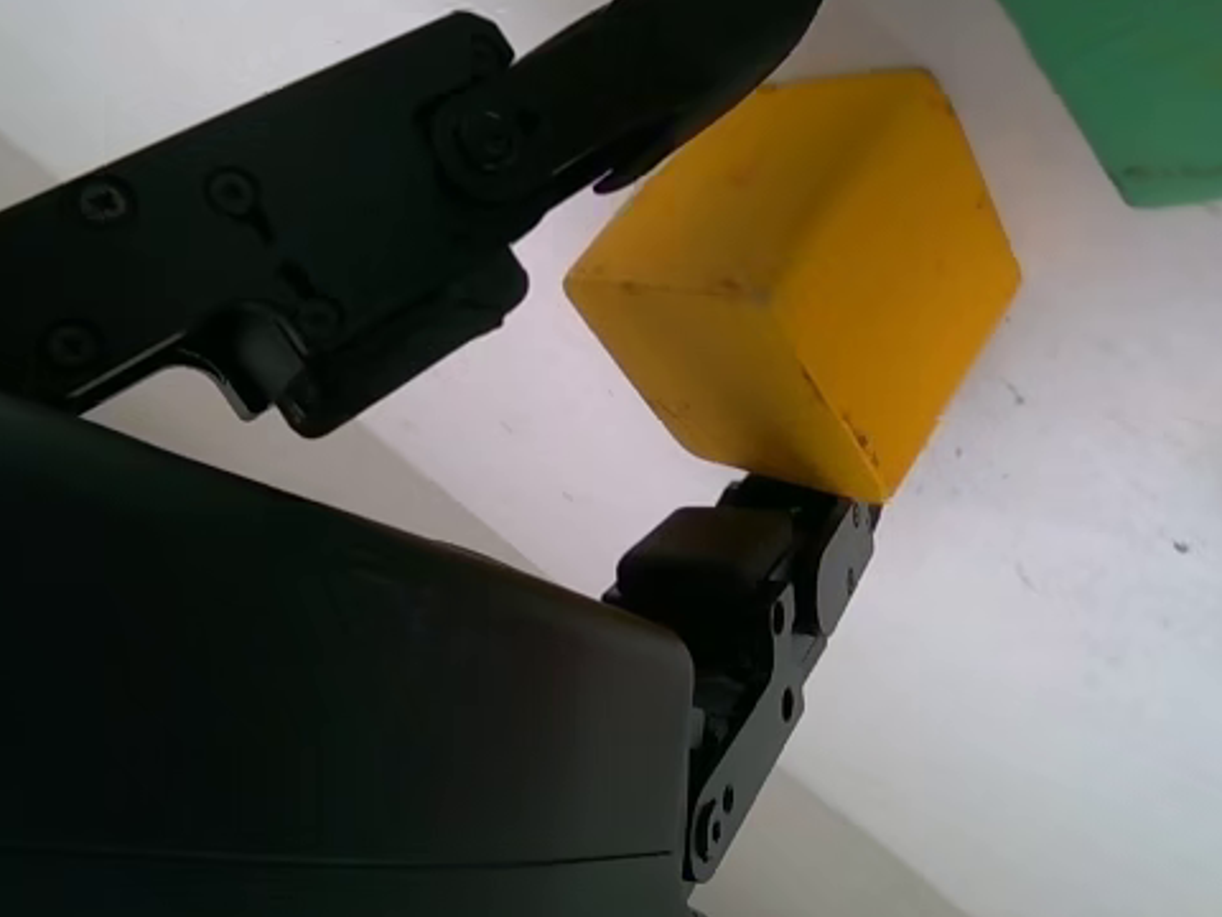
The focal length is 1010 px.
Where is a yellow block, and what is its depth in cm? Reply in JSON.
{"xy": [800, 317], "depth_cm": 14.1}
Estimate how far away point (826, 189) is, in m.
0.146
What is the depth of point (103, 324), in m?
0.072
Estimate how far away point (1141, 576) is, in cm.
23.2
